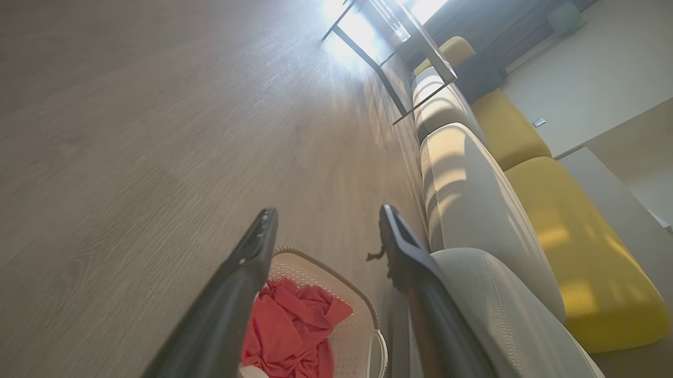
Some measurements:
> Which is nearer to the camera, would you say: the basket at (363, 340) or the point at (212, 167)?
the basket at (363, 340)
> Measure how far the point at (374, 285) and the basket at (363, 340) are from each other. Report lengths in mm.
280 mm
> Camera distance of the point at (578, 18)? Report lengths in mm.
2778 mm
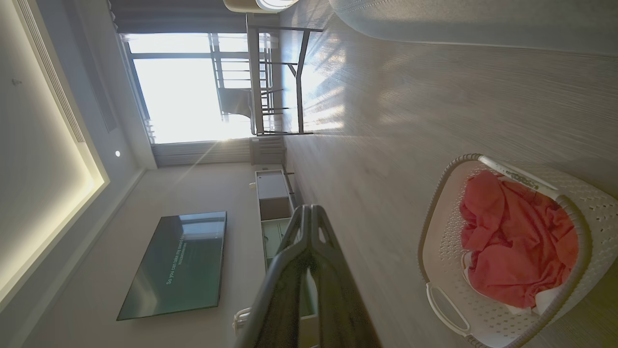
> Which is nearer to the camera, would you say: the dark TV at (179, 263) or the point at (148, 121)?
the dark TV at (179, 263)
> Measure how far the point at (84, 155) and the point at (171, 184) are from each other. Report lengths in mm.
1085 mm
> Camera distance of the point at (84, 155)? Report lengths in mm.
2797 mm
